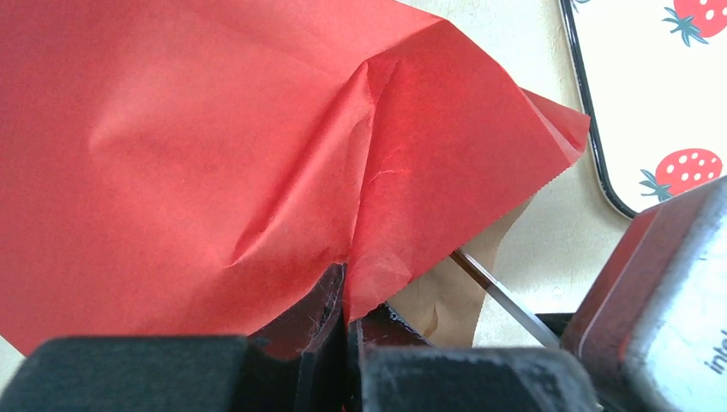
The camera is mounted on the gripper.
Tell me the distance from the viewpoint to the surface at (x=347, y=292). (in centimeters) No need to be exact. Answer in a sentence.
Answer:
From the lens, the surface at (x=347, y=292) is about 11 centimeters away.
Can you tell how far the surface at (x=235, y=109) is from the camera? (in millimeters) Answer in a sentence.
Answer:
From where the picture was taken, the surface at (x=235, y=109) is about 216 millimeters away.
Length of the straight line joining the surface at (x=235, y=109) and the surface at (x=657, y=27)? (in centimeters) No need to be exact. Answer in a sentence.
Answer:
The 3D distance between the surface at (x=235, y=109) and the surface at (x=657, y=27) comes to 32 centimeters.
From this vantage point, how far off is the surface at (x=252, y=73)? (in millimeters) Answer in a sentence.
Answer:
The camera is separated from the surface at (x=252, y=73) by 218 millimeters.
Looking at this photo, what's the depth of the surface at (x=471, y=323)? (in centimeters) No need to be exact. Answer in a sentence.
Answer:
The distance from the camera to the surface at (x=471, y=323) is 24 centimeters.
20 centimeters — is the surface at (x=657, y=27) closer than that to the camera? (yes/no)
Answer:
No.
